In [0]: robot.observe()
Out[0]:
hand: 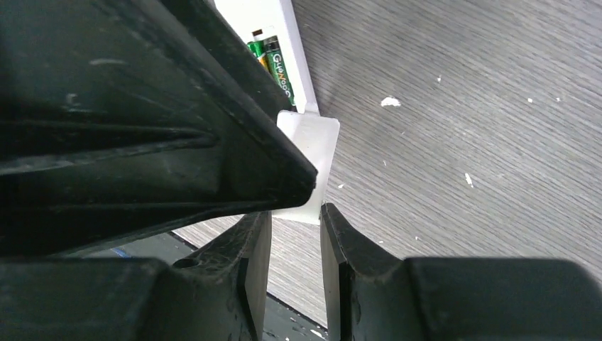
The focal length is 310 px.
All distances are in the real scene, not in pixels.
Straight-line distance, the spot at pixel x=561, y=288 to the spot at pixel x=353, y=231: 71 millimetres.
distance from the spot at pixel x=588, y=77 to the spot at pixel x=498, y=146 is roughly 47 millimetres
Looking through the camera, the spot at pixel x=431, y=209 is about 193 millimetres away.
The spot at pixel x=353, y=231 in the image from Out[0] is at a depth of 102 millimetres.
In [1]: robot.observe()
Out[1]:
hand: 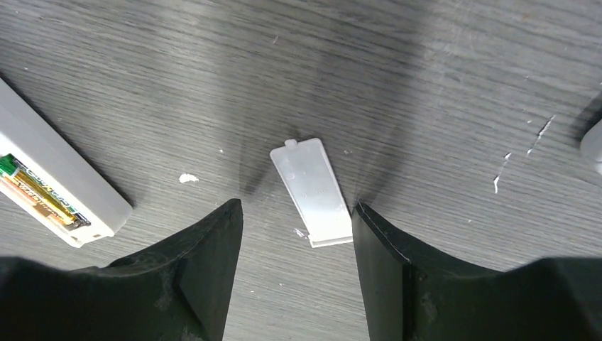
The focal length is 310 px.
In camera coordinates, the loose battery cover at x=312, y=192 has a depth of 148 millimetres.
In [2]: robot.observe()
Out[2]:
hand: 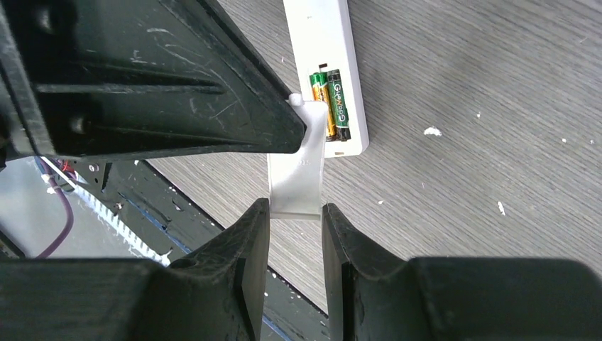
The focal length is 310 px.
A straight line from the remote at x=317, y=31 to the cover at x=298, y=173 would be 101 millimetres long.
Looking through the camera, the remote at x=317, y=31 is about 187 millimetres away.
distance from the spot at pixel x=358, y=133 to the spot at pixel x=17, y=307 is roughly 182 millimetres
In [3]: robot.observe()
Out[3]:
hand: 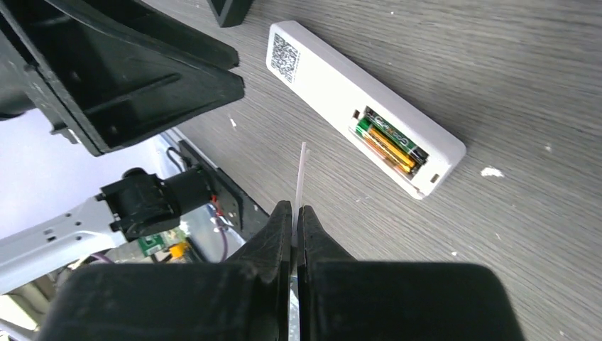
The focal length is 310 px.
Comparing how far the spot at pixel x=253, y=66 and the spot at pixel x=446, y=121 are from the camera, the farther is the spot at pixel x=253, y=66.
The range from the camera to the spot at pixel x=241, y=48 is 287 millimetres.
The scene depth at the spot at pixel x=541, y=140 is 132 millimetres.
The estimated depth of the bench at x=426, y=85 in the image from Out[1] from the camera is 111 millimetres.
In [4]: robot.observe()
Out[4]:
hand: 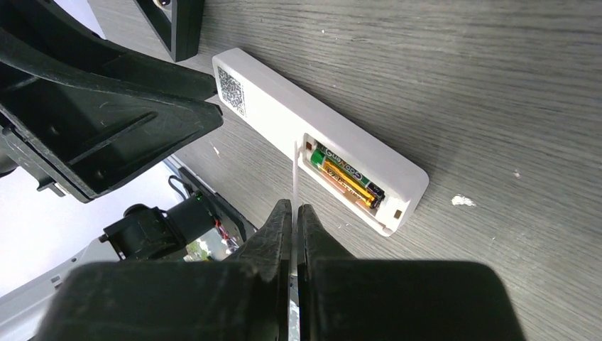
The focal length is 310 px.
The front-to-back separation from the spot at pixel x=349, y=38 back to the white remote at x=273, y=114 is 39 millimetres.
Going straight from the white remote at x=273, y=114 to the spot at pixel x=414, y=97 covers 78 millimetres.
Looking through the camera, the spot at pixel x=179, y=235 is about 453 millimetres away.
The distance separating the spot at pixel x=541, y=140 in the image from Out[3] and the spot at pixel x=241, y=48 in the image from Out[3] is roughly 246 millimetres.
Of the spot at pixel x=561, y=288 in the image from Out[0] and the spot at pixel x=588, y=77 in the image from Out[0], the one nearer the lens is the spot at pixel x=561, y=288 in the image from Out[0].
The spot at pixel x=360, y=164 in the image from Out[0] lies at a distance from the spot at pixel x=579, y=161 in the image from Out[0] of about 114 millimetres.
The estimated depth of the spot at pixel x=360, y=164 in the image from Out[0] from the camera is 195 millimetres.
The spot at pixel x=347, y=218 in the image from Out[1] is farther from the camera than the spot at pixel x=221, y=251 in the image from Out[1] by 47 millimetres.
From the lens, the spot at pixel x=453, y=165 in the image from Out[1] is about 129 millimetres away.
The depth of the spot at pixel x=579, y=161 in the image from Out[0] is 158 millimetres.
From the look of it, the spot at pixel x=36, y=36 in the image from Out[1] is 120 millimetres from the camera.
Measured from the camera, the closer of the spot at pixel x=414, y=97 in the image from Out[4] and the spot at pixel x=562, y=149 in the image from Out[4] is the spot at pixel x=562, y=149 in the image from Out[4].
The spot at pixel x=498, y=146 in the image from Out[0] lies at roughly 166 millimetres from the camera.
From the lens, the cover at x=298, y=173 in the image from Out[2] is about 136 millimetres away.
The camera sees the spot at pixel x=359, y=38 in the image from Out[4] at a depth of 128 millimetres.
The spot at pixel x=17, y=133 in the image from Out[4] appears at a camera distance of 140 millimetres.
